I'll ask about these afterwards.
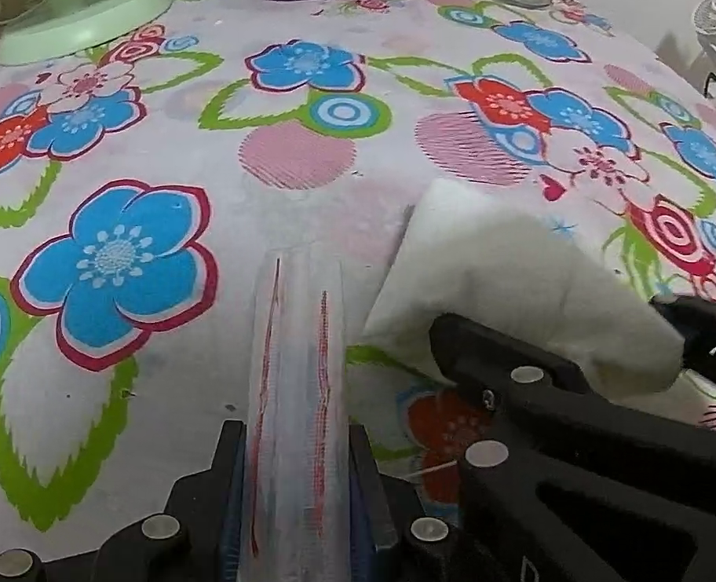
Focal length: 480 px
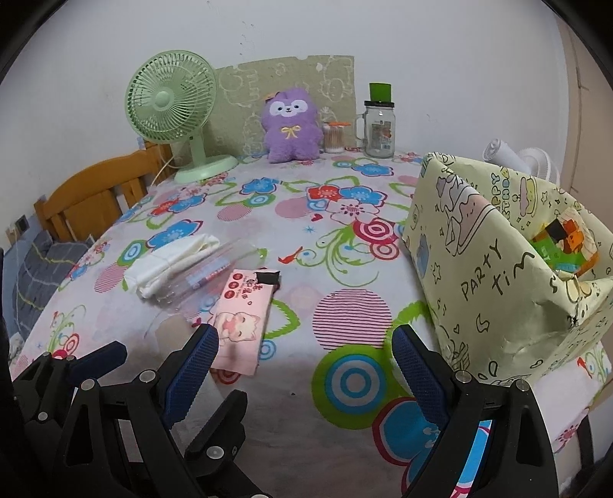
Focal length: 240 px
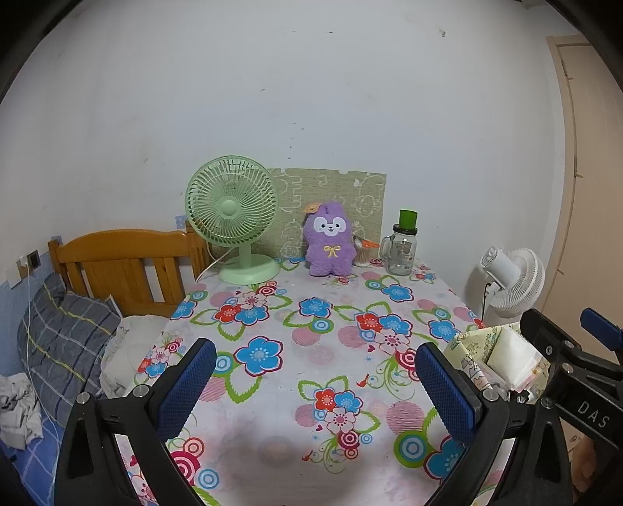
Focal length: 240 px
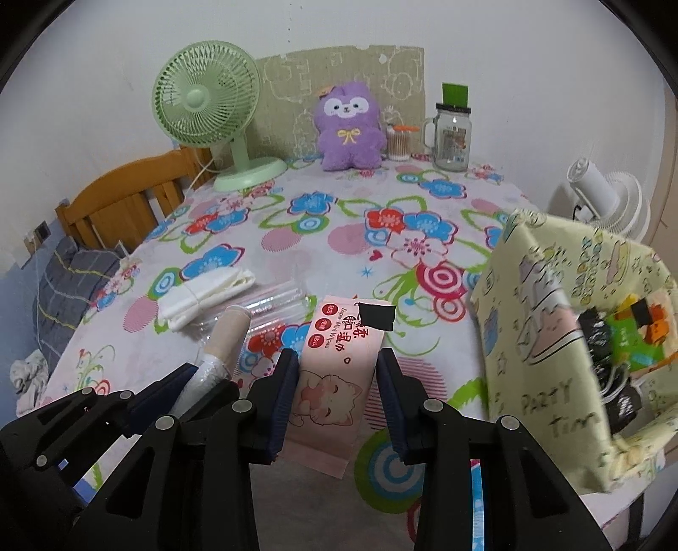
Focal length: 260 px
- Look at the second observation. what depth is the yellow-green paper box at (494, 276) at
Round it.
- About 7 cm.
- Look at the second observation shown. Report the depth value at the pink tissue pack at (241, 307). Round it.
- About 17 cm.
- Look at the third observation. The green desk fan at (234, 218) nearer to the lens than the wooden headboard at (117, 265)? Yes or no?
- Yes.
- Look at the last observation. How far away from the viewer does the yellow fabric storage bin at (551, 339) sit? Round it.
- About 8 cm.
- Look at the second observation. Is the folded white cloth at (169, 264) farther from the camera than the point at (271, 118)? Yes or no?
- No.
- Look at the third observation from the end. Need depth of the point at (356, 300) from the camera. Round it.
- About 18 cm.
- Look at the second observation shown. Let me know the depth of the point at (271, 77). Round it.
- About 48 cm.
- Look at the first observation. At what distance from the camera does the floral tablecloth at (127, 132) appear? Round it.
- About 22 cm.
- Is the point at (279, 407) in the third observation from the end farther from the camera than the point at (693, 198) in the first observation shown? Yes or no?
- No.
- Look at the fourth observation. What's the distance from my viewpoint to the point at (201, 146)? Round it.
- About 39 cm.
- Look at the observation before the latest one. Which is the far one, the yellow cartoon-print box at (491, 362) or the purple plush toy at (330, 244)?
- The purple plush toy.
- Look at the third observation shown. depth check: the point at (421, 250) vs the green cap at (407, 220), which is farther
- The point at (421, 250).
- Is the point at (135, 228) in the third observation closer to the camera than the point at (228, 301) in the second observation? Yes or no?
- No.
